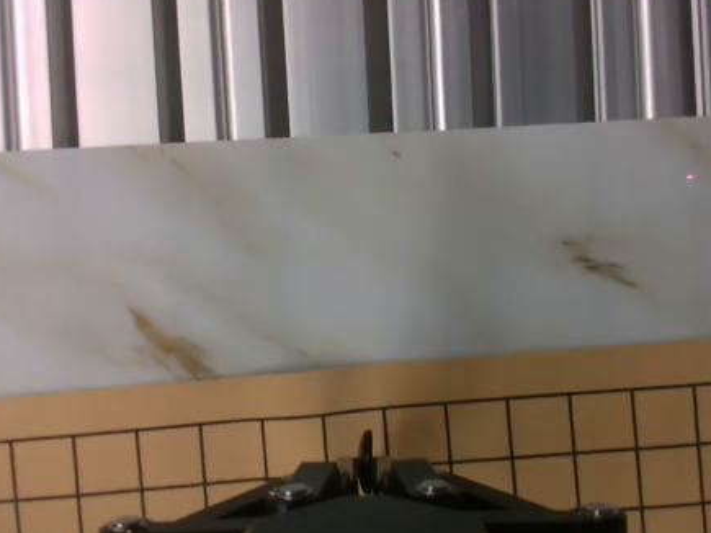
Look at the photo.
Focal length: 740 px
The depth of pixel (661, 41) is 28.3 centimeters.
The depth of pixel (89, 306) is 28.4 centimeters.
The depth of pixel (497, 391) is 28.1 centimeters.
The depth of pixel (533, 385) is 28.1 centimeters.
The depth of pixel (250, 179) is 28.3 centimeters.
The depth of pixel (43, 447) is 28.3 centimeters.
